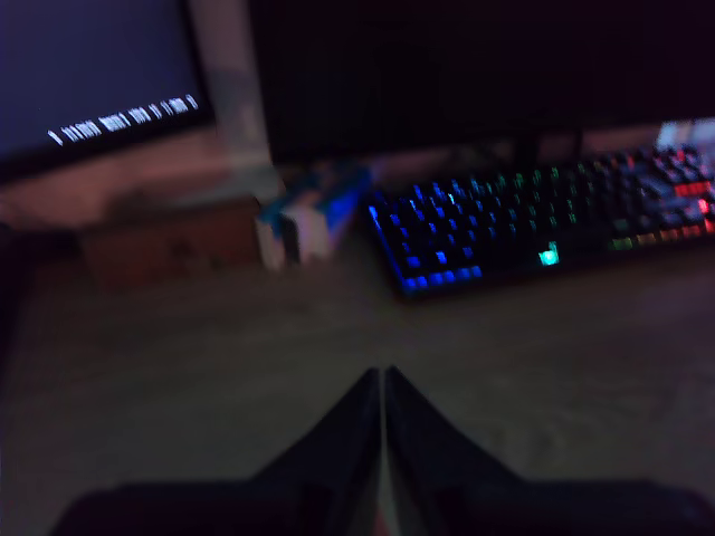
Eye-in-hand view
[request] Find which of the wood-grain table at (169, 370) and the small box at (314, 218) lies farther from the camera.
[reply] the small box
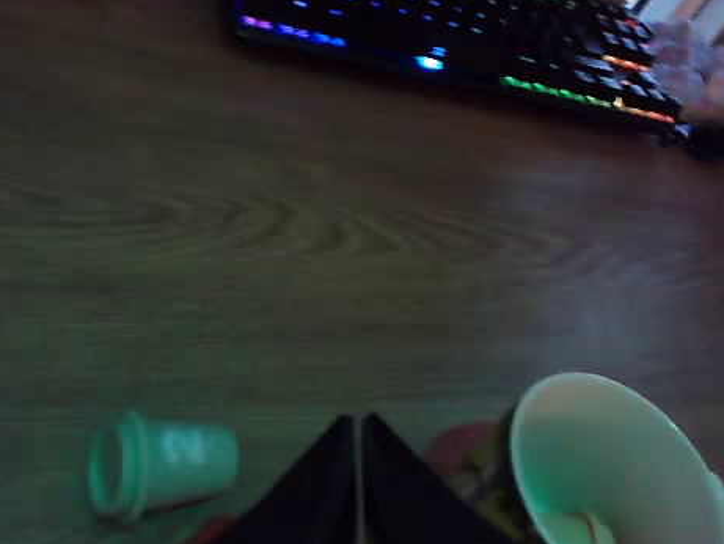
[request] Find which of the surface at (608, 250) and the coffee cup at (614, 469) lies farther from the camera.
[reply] the surface at (608, 250)
